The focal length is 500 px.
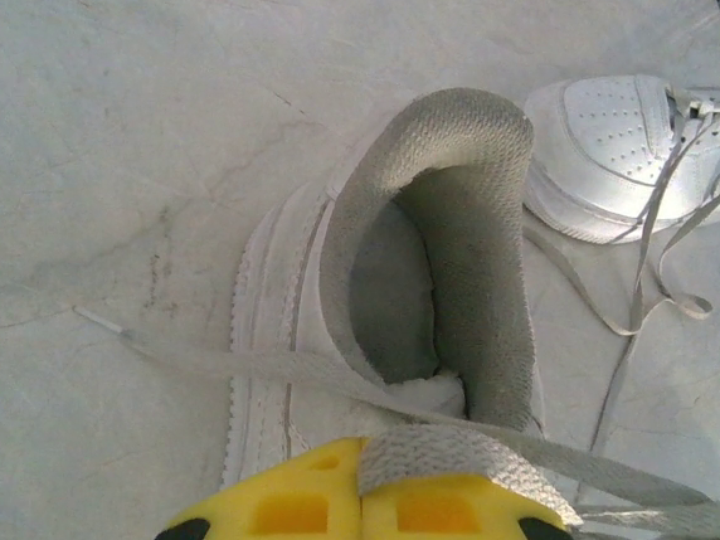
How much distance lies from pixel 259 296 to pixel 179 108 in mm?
93

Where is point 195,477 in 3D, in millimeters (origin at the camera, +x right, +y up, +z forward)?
(-61, -77, 180)

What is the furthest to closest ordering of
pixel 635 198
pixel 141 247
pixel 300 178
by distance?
1. pixel 635 198
2. pixel 300 178
3. pixel 141 247

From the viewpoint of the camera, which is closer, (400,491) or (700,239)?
(400,491)

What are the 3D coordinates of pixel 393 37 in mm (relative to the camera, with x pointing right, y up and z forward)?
(20, 140, 298)

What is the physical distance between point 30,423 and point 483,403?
0.147 m

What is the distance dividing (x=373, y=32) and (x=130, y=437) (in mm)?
248

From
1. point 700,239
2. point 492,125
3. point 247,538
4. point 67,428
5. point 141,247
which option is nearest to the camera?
point 247,538

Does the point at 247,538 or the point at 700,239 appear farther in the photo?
the point at 700,239

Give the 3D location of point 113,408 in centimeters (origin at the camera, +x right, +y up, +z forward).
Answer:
(-8.8, -4.9, 17.4)

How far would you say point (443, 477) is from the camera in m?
0.074

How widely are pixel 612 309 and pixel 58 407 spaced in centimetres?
31.9

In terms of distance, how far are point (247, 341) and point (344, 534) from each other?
0.467 feet

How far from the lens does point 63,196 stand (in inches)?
7.28

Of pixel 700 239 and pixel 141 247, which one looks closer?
pixel 141 247

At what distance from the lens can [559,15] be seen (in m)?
0.402

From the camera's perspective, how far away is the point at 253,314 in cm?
19.8

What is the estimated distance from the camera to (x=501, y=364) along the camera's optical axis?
14.9 cm

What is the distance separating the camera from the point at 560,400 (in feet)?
0.927

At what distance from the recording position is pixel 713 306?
379 mm

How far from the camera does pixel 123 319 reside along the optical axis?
7.23 inches

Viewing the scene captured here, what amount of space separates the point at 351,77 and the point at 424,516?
0.812 feet

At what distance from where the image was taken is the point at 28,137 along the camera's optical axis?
18.5 cm
